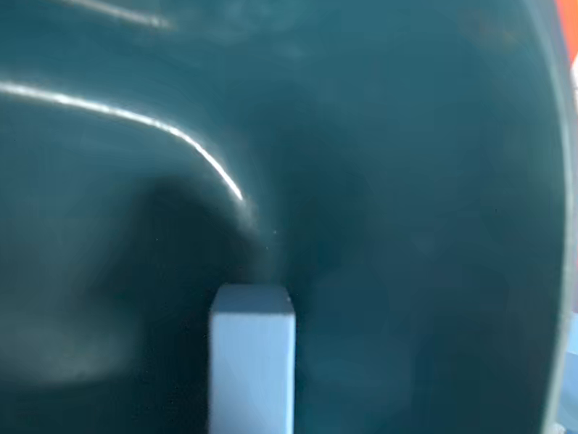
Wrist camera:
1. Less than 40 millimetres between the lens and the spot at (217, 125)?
no
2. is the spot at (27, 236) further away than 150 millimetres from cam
no
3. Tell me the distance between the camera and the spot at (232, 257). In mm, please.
97 millimetres
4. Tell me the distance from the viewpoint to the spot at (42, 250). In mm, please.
74 millimetres
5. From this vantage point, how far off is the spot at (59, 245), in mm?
76 millimetres
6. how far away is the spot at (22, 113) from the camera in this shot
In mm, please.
71 millimetres
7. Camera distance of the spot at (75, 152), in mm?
78 millimetres
